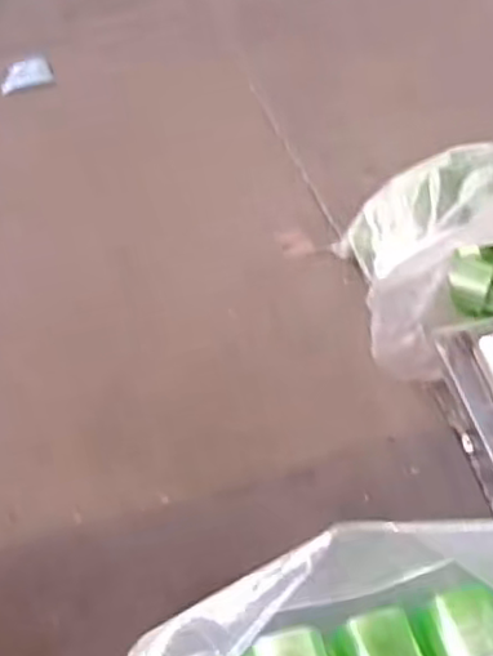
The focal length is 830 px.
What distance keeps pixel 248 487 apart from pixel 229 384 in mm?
181

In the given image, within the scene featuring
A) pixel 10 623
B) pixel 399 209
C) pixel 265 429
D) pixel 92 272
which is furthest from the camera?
pixel 92 272

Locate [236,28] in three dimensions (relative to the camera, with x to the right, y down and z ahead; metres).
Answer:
(-0.017, -0.616, 1.773)

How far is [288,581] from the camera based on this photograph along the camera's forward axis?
0.536 meters

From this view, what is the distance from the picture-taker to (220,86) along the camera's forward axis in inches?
65.72

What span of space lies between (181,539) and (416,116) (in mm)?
976

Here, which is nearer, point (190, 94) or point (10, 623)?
point (10, 623)

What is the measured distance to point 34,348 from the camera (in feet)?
4.360

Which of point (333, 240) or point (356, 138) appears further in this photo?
point (356, 138)

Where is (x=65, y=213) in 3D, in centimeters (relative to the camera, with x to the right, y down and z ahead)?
(-31.8, -20.1, 151.8)

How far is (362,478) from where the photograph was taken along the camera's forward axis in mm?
1072

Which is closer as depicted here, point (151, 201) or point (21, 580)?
point (21, 580)

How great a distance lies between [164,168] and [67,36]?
1.417 ft

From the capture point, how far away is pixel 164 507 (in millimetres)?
1104

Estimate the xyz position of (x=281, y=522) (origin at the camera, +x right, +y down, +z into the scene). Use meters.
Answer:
(0.046, 0.252, 1.061)

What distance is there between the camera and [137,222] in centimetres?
148.5

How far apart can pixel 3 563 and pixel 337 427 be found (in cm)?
46.5

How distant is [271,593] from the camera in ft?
1.747

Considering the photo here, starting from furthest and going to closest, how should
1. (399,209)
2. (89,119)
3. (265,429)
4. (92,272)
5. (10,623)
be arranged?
(89,119)
(92,272)
(399,209)
(265,429)
(10,623)

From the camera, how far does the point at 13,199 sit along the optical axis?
1.543m

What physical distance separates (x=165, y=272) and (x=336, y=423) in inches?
17.08

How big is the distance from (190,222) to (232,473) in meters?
0.519

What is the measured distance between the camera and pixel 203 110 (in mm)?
1641
